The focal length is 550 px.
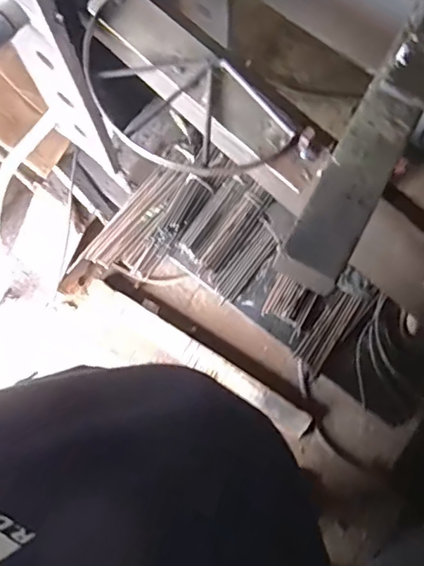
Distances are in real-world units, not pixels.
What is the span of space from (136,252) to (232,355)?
18.37 inches

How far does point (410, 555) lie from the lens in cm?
112.2

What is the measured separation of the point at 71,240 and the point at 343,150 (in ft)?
2.937

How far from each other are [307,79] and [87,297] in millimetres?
887

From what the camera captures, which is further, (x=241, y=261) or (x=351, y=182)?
(x=241, y=261)

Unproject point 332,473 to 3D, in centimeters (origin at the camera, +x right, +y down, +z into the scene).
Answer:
(28.0, 43.3, 132.8)

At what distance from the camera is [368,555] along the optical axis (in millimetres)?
1187

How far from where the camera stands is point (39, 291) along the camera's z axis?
1431mm

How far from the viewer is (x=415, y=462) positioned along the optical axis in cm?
116.4

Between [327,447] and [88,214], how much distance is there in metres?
0.779

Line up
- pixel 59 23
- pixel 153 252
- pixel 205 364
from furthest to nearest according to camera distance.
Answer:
1. pixel 205 364
2. pixel 153 252
3. pixel 59 23

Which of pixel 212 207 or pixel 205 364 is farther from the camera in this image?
pixel 205 364

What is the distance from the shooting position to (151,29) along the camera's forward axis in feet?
1.630

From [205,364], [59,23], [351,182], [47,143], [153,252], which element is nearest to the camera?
[351,182]

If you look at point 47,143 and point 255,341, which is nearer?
point 47,143

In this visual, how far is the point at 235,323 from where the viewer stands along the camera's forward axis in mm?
1382

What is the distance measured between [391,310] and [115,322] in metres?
0.708

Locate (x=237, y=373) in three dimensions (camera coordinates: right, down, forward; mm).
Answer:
(61, 209, 1334)

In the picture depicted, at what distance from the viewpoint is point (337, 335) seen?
98.9 cm

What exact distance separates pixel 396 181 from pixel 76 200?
2.717 ft

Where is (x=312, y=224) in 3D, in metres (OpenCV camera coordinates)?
(0.078, -0.046, 0.420)

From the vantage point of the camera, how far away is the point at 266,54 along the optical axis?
1566 mm

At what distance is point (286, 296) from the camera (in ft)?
3.297
